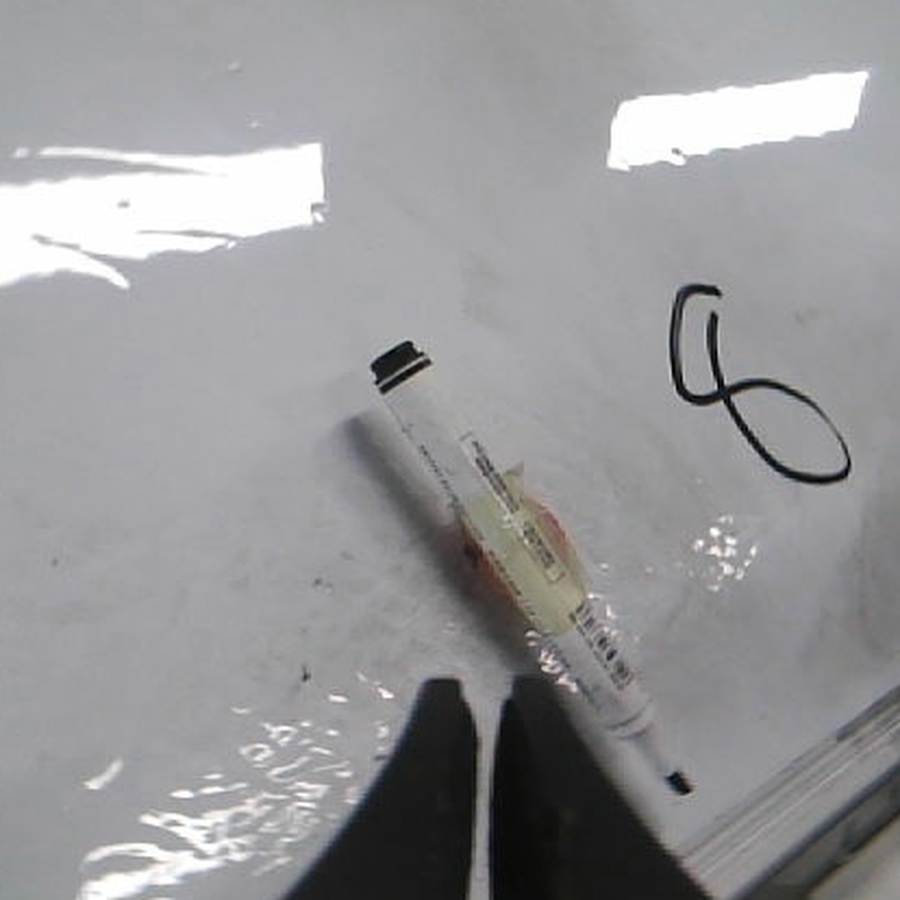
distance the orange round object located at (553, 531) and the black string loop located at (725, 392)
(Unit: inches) 4.2 inches.
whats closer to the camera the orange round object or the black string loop The orange round object.
